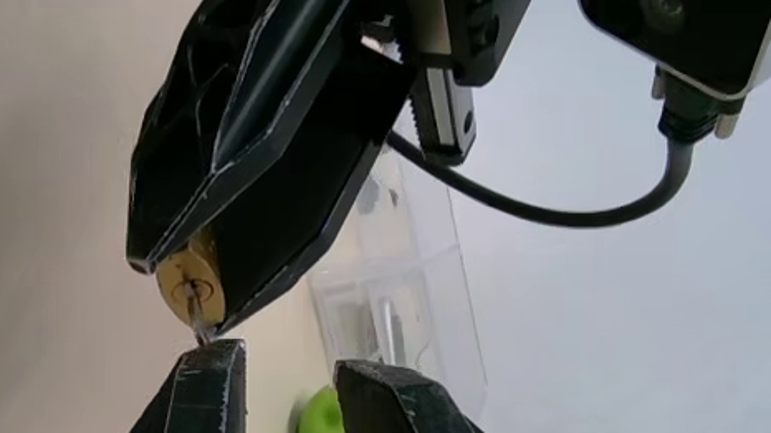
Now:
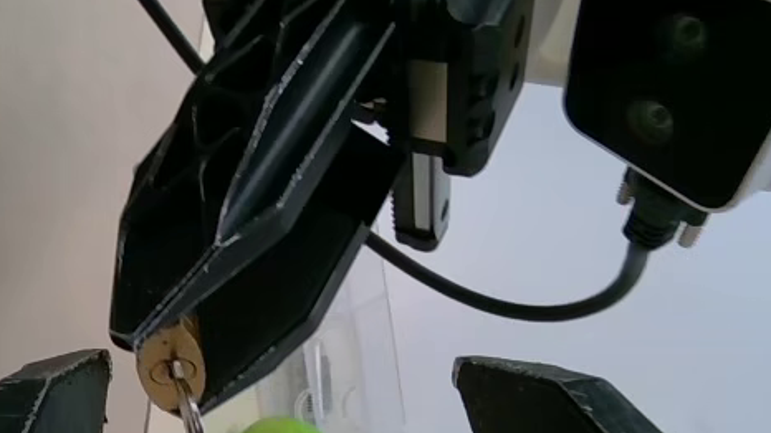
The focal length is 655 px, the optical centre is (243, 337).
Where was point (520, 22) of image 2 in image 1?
out of view
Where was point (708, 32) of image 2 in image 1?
out of view
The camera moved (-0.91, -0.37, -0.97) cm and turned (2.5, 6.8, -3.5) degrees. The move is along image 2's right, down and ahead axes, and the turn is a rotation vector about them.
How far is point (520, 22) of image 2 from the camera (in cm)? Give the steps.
Same point in image 1: out of view, so can't triangulate
Estimated depth ≈ 11.0 cm
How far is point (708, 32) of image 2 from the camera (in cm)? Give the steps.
Same point in image 1: out of view, so can't triangulate
Estimated depth ≈ 10.6 cm
